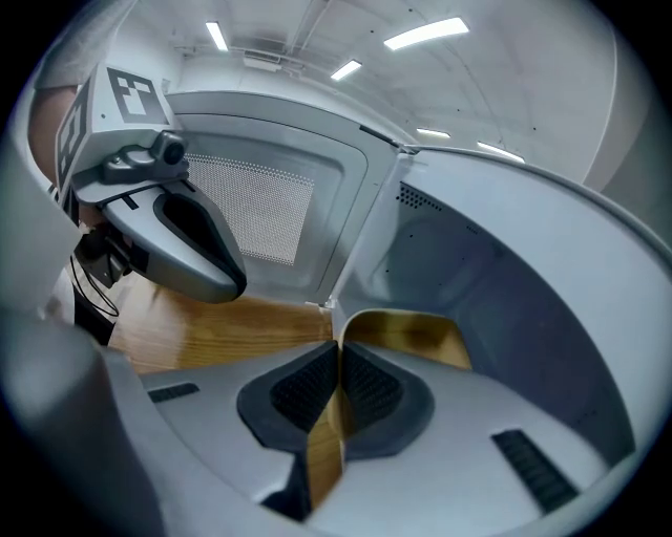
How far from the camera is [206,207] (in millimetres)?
102

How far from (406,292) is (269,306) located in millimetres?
216

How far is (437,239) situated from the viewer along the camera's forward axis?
0.619ft

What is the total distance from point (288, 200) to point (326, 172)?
0.155 feet

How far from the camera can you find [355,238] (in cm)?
17.4

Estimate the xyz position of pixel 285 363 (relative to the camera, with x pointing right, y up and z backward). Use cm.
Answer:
(-2.9, -5.3, -7.3)

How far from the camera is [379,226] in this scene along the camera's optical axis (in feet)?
0.522

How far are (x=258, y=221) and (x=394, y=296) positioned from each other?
0.218m

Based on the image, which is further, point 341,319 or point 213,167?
point 341,319

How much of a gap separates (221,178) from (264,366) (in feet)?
0.546

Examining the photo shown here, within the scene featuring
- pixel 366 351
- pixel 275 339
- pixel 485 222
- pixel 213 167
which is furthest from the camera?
pixel 275 339

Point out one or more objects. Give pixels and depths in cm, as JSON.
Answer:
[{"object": "food container", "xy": [410, 337], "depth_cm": 15.0}]

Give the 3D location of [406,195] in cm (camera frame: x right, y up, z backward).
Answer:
(6.3, 6.3, -13.6)

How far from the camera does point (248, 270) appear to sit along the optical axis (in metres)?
0.194

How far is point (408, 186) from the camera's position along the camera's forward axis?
0.405 feet

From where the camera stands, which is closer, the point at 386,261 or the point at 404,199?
the point at 404,199

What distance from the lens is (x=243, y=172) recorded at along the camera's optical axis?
12.4 centimetres

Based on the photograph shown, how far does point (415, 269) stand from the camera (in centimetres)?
22.1
